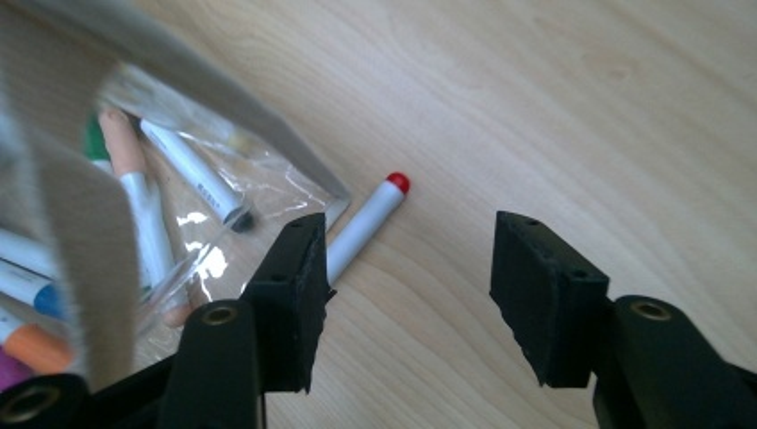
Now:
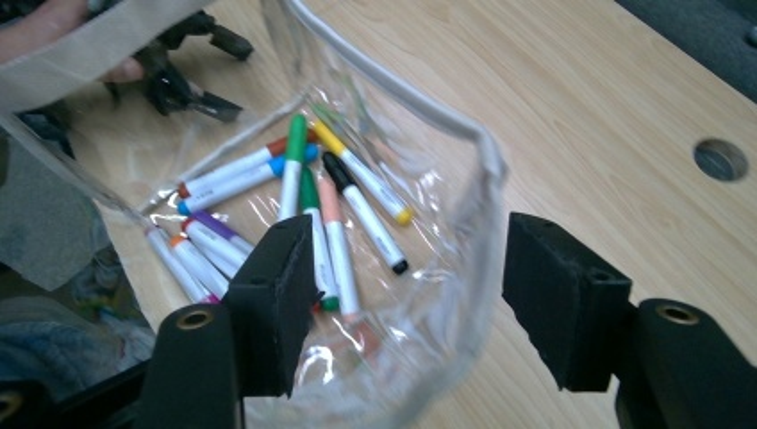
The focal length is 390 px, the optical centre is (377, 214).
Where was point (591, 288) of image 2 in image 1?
on the gripper
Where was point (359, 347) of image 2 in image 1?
hidden
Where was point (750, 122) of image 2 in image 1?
out of view
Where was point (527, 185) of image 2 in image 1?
[416, 58]
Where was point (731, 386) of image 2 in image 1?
on the gripper
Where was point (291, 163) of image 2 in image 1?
hidden
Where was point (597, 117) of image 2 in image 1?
out of view
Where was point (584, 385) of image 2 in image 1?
on the gripper
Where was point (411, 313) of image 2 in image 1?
hidden
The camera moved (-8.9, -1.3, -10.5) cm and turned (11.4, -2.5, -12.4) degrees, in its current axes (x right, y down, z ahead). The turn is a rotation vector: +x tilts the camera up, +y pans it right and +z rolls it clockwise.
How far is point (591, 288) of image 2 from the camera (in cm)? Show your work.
In image 1: it moves with the camera, so can't triangulate
Depth ≈ 6.8 cm
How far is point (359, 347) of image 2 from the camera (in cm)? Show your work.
In image 1: hidden, so can't triangulate
Depth ≈ 30.4 cm
